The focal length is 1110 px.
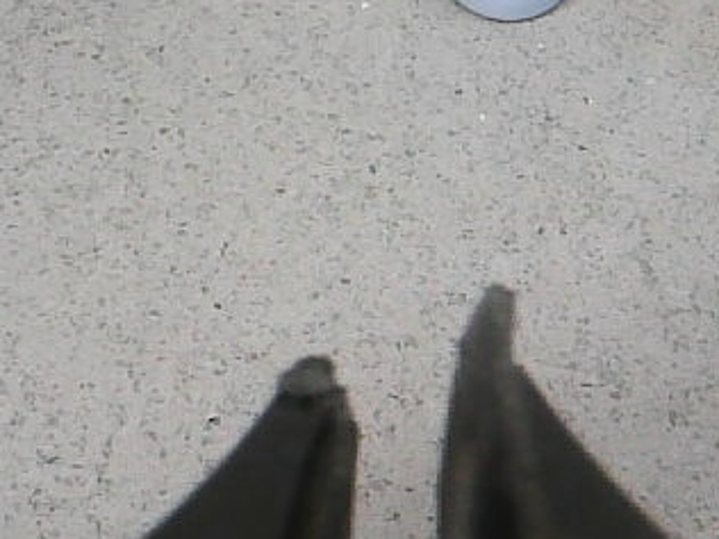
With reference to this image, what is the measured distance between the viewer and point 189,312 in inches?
14.28

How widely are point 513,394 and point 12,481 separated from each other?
0.261 m

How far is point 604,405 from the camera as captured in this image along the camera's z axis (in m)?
0.355

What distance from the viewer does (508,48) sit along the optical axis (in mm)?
416

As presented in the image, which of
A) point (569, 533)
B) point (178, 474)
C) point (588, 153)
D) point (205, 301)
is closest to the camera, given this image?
point (569, 533)

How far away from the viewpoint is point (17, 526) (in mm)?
332

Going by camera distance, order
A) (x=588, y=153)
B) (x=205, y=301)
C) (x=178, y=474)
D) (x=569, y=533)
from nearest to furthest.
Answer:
1. (x=569, y=533)
2. (x=178, y=474)
3. (x=205, y=301)
4. (x=588, y=153)

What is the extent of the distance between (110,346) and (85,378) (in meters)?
0.012

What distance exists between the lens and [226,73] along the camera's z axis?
0.404 m

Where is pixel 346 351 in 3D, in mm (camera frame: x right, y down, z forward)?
(-4, 26, 359)

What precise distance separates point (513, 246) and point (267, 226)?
8.4cm

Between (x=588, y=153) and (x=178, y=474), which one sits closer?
(x=178, y=474)

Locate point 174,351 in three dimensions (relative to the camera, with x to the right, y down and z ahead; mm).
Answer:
(-58, 25, 357)

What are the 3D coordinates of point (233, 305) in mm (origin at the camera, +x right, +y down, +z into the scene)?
(-41, 11, 364)

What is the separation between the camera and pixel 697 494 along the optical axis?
34.4 cm

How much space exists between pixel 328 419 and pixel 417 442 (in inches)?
9.64

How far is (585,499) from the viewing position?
8.9 centimetres

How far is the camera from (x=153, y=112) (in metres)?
0.395

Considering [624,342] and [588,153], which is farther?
[588,153]

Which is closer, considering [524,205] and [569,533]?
[569,533]

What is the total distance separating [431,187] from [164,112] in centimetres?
9.8

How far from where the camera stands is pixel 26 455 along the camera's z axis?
34.0cm
